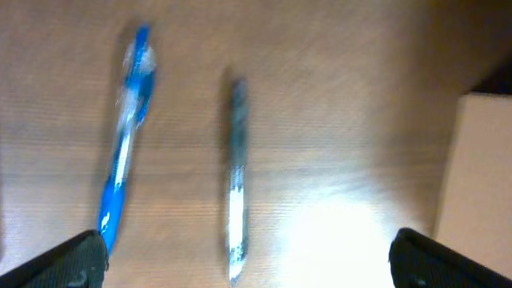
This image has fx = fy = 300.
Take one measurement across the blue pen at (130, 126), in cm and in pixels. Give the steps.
Physical size ≈ 13.7 cm
Edge pixels: (109, 251), (147, 26)
Size in pixels = √((147 − 109)² + (251 − 26)²) = 228 px
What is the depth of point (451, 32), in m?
0.213
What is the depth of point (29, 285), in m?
0.063
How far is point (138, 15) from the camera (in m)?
0.160
